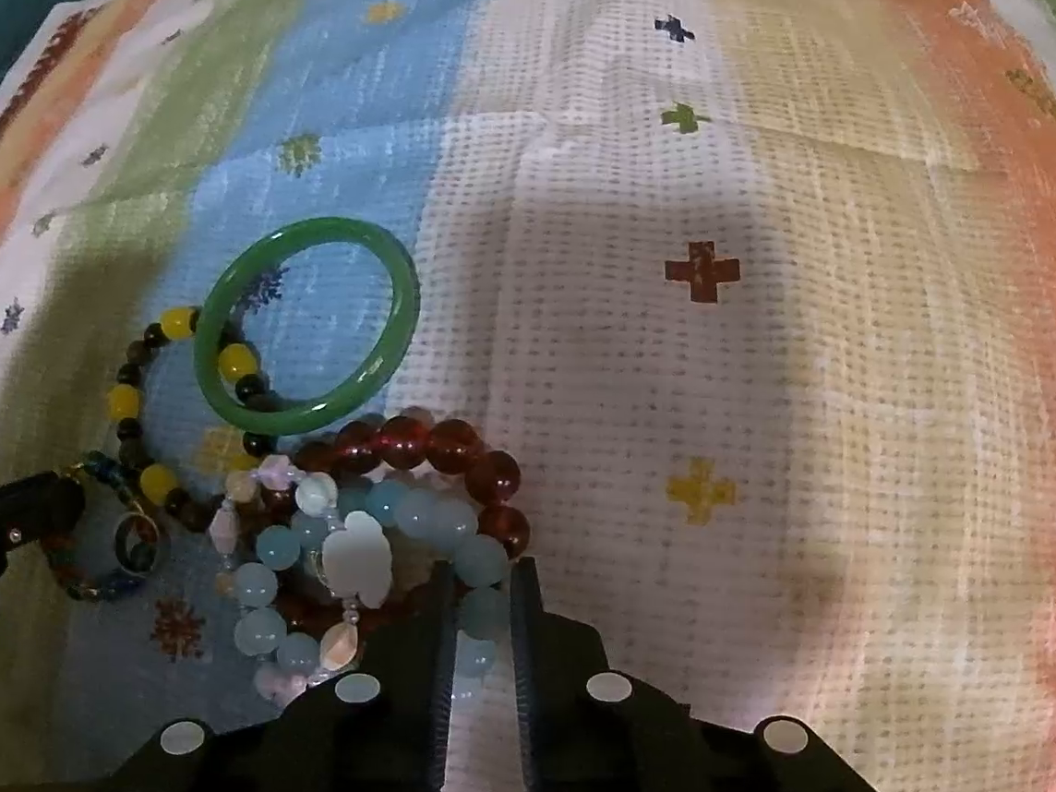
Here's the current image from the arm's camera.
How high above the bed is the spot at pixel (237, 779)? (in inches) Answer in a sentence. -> The spot at pixel (237, 779) is 2.7 in above the bed.
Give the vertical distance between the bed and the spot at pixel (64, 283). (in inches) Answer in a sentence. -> Measured up from the bed, the spot at pixel (64, 283) is at 0.0 in.
